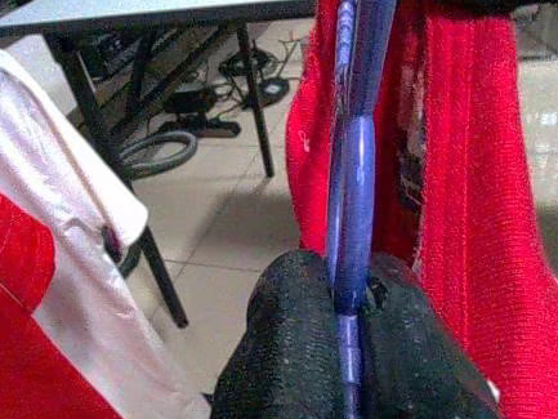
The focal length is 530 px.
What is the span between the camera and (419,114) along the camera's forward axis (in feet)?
0.527

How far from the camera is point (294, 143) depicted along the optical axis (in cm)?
20.0

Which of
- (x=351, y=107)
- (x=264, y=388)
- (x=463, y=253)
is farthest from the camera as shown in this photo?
(x=463, y=253)

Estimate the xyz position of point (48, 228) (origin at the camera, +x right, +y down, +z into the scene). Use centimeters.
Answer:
(-21.4, 1.9, 49.0)

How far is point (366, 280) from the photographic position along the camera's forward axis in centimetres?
7.9

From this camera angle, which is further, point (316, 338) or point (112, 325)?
point (112, 325)

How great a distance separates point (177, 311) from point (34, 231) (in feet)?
2.139

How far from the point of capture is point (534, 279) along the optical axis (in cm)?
11.0

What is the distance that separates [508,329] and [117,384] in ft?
2.230

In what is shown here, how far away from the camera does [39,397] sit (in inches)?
20.09

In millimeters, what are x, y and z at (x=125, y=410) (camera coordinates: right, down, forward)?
(-214, 281, 718)

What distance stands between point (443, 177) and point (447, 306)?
0.034m

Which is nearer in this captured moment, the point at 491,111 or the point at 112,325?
the point at 491,111

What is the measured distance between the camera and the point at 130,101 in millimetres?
906

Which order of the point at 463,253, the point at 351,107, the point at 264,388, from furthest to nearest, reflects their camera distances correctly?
the point at 463,253 → the point at 351,107 → the point at 264,388

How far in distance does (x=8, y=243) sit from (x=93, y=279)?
0.166 meters

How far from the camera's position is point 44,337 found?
0.491m

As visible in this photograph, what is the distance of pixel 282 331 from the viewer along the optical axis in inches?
2.65

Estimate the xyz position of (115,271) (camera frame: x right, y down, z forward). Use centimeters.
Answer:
(-19.1, 7.3, 61.1)

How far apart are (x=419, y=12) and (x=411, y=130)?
0.116 feet

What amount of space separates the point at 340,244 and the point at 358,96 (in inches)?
0.89

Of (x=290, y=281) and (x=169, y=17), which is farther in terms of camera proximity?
(x=169, y=17)

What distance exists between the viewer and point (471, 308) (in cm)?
11.4
